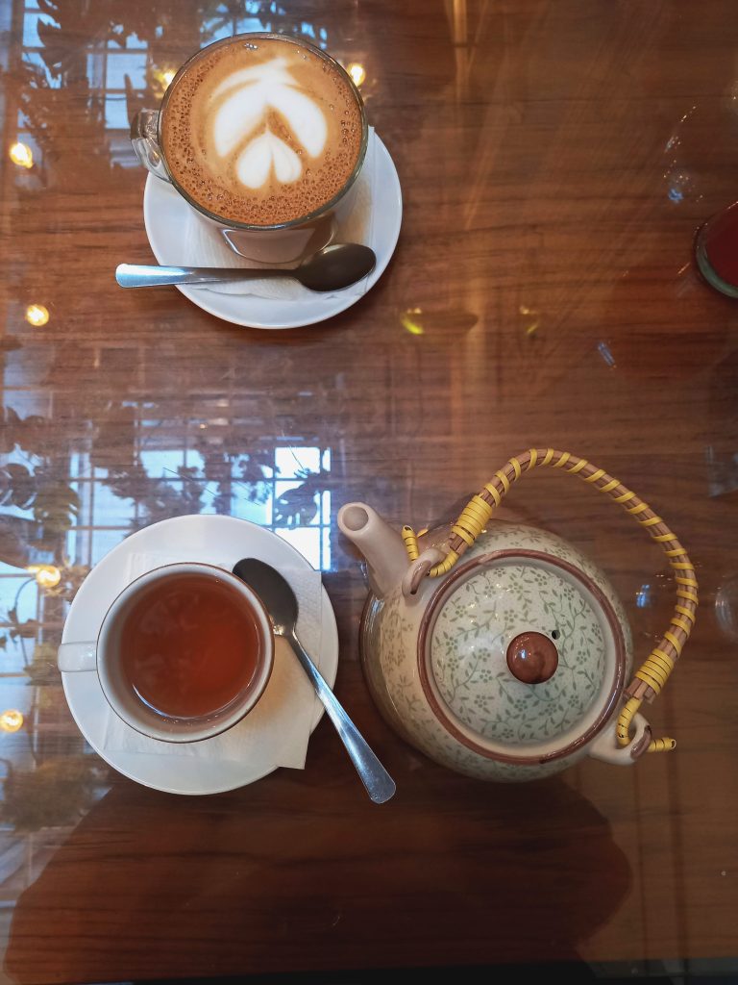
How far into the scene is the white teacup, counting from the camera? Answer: around 43.0 cm
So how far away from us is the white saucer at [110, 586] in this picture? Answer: around 47.6 cm
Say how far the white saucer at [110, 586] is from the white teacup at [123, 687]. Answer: around 6.6 cm
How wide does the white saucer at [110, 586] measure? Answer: around 14.2 cm
